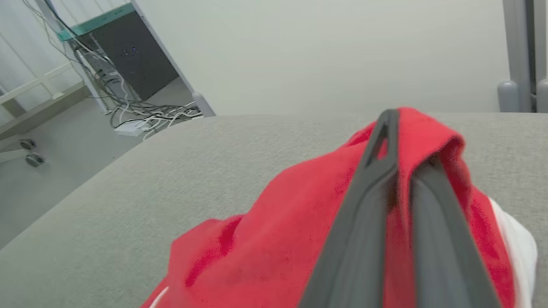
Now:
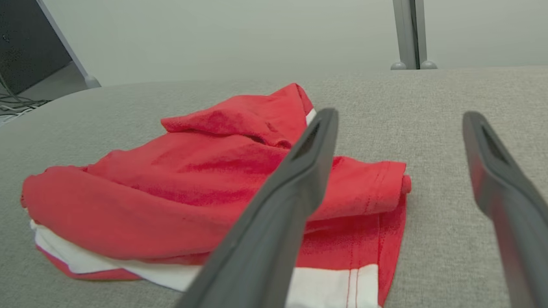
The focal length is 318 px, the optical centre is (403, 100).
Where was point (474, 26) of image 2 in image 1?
out of view
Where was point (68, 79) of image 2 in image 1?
[181, 87]
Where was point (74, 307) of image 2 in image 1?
out of view
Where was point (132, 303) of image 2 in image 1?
out of view
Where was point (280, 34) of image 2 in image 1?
[368, 51]
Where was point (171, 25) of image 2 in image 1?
[261, 43]
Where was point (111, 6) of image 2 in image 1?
[207, 26]
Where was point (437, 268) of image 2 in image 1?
out of view
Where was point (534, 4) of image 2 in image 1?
out of view
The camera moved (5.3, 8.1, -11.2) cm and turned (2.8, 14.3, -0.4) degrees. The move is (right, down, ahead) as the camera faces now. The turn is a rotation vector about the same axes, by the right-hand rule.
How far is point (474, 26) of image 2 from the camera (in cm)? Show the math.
Same point in image 1: out of view, so can't triangulate
Depth: about 67.1 cm
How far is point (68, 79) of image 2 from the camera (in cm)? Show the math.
Same point in image 1: (181, 87)
Lens distortion: too large to triangulate
Depth: about 165.2 cm
